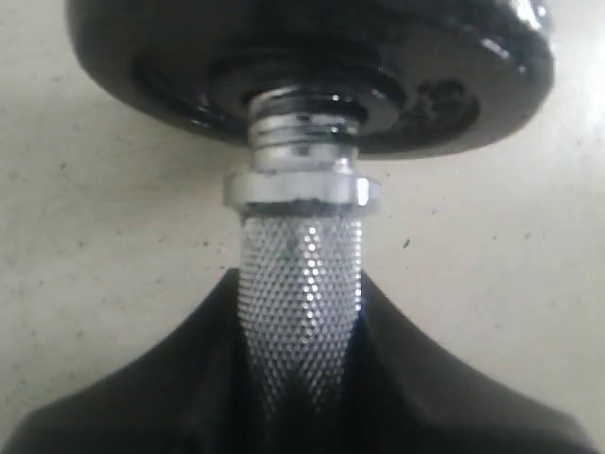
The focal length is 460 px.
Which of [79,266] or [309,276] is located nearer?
[309,276]

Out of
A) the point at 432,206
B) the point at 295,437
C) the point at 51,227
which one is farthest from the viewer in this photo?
the point at 432,206

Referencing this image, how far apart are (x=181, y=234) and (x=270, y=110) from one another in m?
0.07

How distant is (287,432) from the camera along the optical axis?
0.09 m

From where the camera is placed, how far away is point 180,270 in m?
0.14

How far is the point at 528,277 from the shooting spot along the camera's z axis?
191 mm

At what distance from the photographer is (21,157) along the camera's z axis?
0.13m

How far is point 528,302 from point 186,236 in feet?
0.45

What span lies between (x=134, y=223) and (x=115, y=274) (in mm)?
16

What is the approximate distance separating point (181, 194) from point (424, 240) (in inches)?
3.55

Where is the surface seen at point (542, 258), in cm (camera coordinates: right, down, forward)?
(10.0, 2.2, 19.5)

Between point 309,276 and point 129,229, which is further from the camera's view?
point 129,229

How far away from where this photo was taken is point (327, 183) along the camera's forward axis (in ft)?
0.28

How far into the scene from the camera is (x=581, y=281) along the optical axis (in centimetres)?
20.2

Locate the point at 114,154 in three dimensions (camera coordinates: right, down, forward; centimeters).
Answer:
(-5.5, -1.5, 13.8)

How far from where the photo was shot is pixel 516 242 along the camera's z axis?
0.627ft

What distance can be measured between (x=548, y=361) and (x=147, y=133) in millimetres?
176

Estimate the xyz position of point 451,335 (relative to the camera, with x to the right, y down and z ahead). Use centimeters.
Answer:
(5.6, 4.8, 17.3)

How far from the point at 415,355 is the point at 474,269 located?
0.11 meters

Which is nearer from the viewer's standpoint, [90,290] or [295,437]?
[295,437]

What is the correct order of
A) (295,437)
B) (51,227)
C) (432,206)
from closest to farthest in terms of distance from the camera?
(295,437)
(51,227)
(432,206)

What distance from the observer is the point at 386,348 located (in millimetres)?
80

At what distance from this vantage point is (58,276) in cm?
12.9
